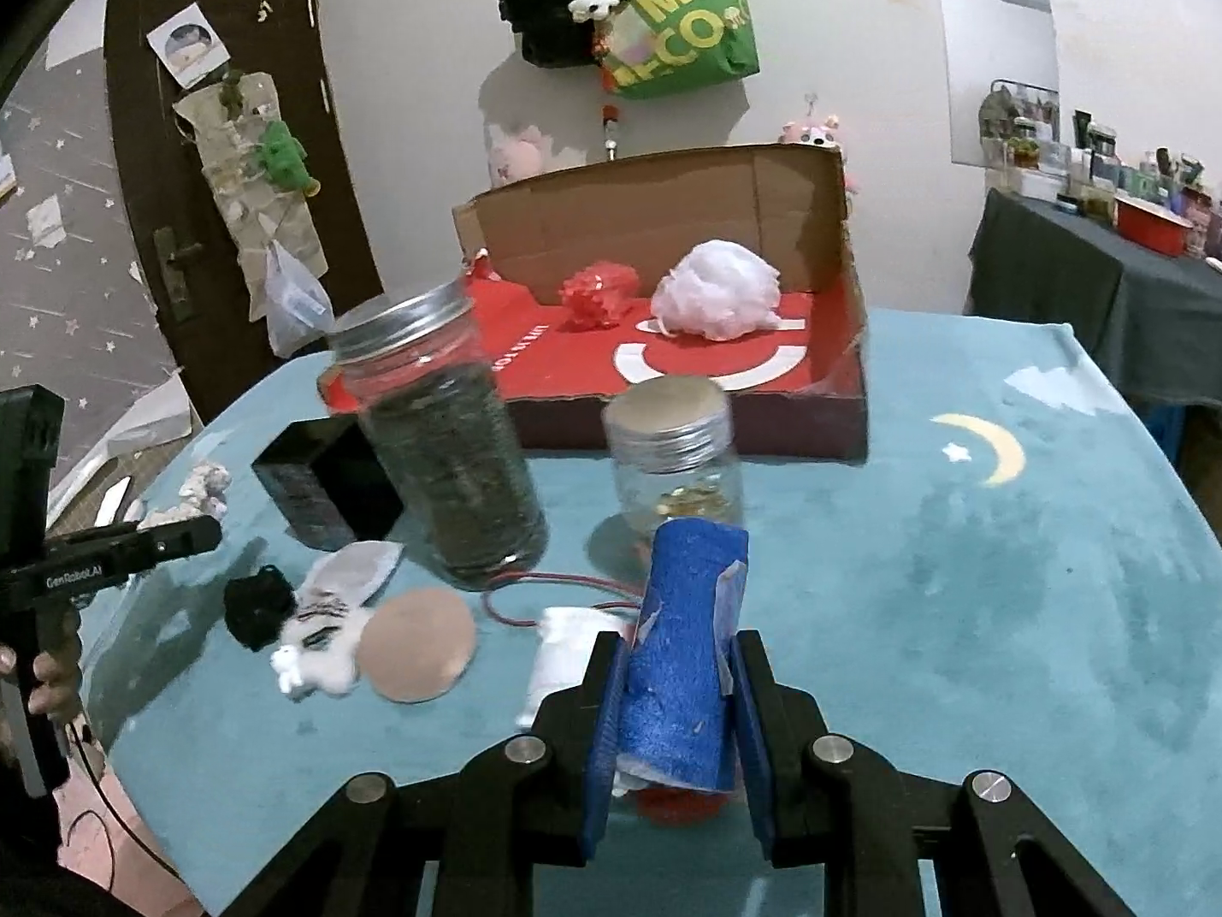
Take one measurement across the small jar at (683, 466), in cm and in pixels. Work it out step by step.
Real size ≈ 4.1 cm
Opposite edges: (614, 479), (737, 457)
Size in the image = √((737 − 614)² + (479 − 457)²) = 125 px
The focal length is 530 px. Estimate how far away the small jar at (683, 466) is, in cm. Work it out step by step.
Depth = focal length × real size / size in the image = 530 × 4.1 / 125 = 17.4 cm
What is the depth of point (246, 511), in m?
0.308
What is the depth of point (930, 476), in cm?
23.5
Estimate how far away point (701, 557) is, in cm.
13.1
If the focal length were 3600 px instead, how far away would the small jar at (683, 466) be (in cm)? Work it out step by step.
Depth = focal length × real size / size in the image = 3600 × 4.1 / 125 = 118.1 cm
